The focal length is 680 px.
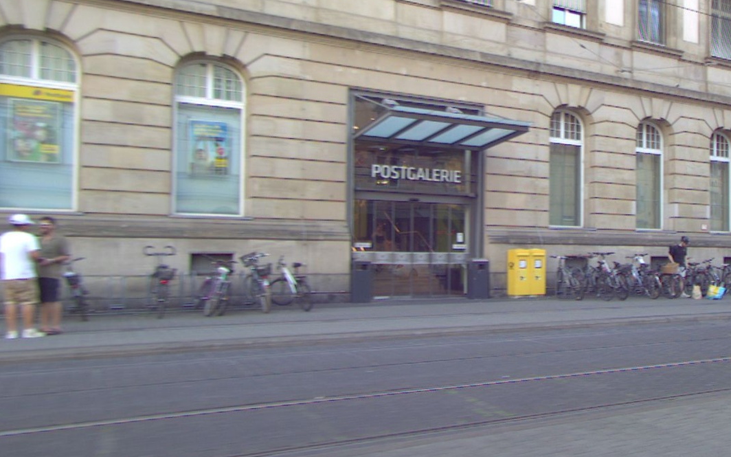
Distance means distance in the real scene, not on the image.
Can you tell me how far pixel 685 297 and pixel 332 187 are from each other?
31.8ft

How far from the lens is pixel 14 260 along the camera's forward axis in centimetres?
1085

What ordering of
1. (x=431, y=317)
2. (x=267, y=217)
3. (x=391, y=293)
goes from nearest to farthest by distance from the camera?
(x=431, y=317) → (x=267, y=217) → (x=391, y=293)

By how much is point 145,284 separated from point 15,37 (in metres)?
5.53

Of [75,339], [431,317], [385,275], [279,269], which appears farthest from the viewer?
[385,275]

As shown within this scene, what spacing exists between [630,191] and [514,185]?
4390mm

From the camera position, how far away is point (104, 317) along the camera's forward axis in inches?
515

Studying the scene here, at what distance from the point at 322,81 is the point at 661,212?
1198 centimetres

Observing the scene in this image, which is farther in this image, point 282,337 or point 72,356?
point 282,337

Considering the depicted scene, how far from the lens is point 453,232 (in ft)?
60.4

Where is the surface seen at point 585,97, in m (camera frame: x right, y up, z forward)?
(6.66, 3.82, 19.75)

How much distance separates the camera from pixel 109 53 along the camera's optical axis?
1540cm

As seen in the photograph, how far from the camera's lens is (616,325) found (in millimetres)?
11763

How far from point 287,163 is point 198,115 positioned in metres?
2.23

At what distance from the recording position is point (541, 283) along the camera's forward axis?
720 inches

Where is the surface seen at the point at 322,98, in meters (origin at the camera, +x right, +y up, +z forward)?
(-0.98, 3.04, 17.00)

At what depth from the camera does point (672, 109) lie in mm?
21025

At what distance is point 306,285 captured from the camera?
14.6 meters

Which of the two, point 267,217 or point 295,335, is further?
point 267,217

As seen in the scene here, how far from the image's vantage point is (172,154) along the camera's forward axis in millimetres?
16370

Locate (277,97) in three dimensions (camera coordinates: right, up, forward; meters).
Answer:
(-2.00, 2.96, 16.57)

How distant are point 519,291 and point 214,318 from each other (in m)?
8.43

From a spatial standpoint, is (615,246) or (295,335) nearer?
(295,335)
